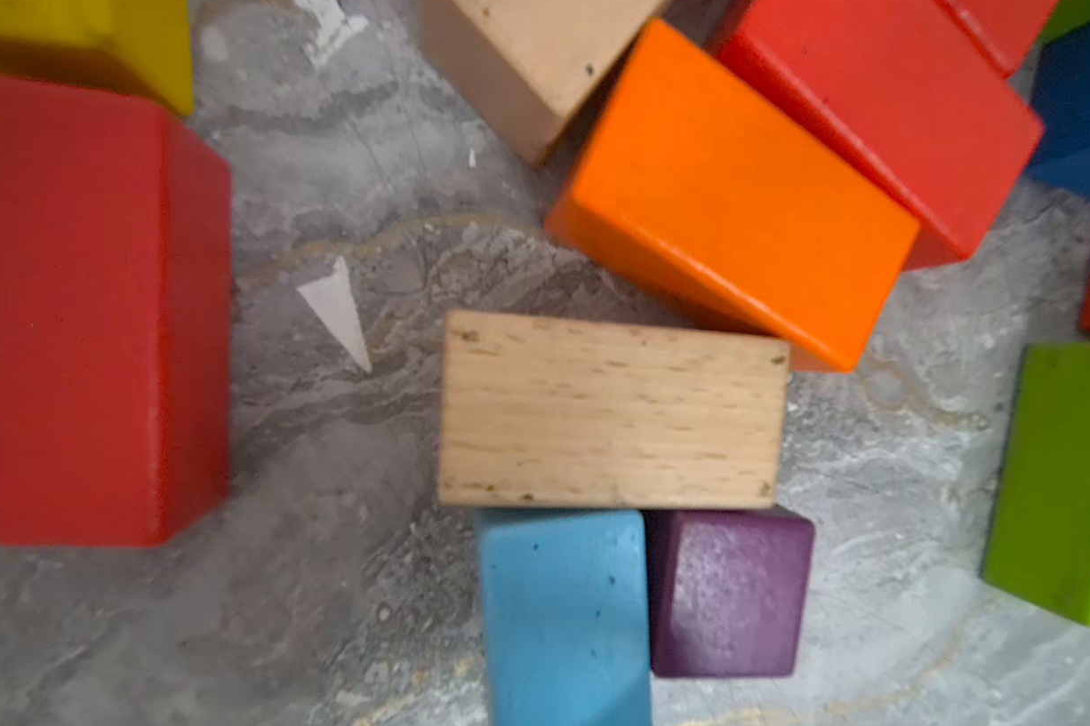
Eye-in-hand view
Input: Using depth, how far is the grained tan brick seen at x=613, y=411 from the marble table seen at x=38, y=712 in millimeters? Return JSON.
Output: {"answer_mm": 115}
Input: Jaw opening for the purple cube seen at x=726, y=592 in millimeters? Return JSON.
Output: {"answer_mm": 30}
